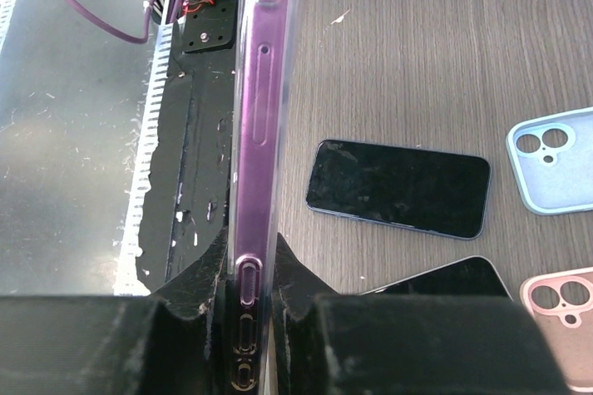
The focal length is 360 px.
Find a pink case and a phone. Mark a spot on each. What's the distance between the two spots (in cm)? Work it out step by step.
Pink case: pixel (575, 334), depth ≈ 24.5 cm
Phone: pixel (413, 189), depth ≈ 30.5 cm
Difference in the image plane ≈ 13.3 cm
Depth difference = 30.5 - 24.5 = 6.0 cm
Straight-line distance = √(difference in the image plane² + depth difference²) = √(13.3² + 6.0²) = 14.6 cm
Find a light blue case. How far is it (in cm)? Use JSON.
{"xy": [560, 174], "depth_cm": 27.2}
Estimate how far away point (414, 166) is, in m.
0.310
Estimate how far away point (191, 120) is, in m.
0.421
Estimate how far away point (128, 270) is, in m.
0.398
